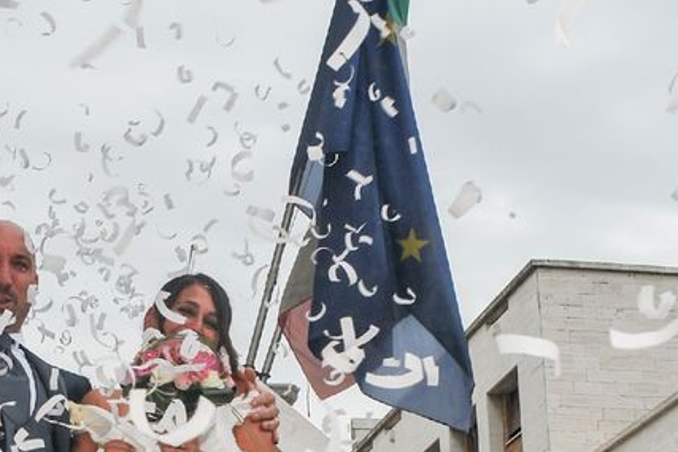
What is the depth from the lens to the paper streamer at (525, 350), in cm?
855.5
